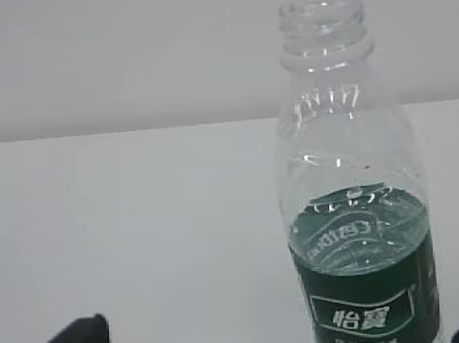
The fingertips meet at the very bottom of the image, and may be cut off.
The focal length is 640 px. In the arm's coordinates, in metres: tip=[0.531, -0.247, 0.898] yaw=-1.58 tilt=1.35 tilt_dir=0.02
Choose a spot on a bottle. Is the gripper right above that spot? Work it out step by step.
Bottle: at (353, 204)
Where the gripper would land: below the picture
Gap right in the picture ≈ 0.024 m
Gap up in the picture ≈ 0.109 m
Picture right, in the arm's axes = (cos(yaw), sin(yaw)) = (cos(-1.58), sin(-1.58)) = (-0.009, -1.000)
Picture up, in the arm's axes = (-sin(yaw), cos(yaw)) = (1.000, -0.009)
Move = gap right · picture right + gap up · picture up = 0.024 · (-0.009, -1.000) + 0.109 · (1.000, -0.009) = (0.109, -0.025) m
Target = tip + move = (0.531, -0.247) + (0.109, -0.025) = (0.640, -0.272) m
Distance to move = √(0.109² + (-0.025)²) = 0.112 m
Lined up (within 0.02 m)? 0.112 ≥ 0.02, so no
